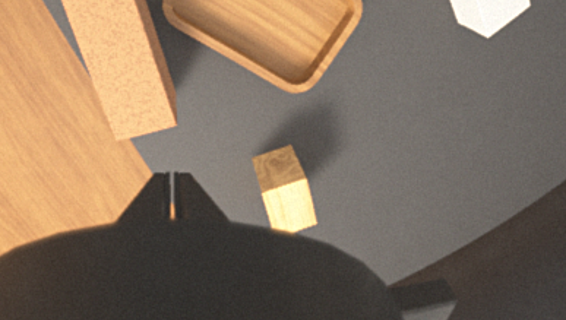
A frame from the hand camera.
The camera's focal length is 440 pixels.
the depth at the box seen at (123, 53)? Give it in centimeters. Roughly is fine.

Roughly 27 cm.

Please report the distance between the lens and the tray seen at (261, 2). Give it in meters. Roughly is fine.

Close to 0.33 m.

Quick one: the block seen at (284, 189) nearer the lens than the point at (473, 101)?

Yes

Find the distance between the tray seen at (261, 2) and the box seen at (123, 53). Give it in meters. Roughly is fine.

Roughly 0.12 m.

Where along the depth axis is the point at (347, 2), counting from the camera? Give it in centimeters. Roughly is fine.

Estimated at 35 cm.

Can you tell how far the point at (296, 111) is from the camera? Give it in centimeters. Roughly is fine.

Around 39 cm.

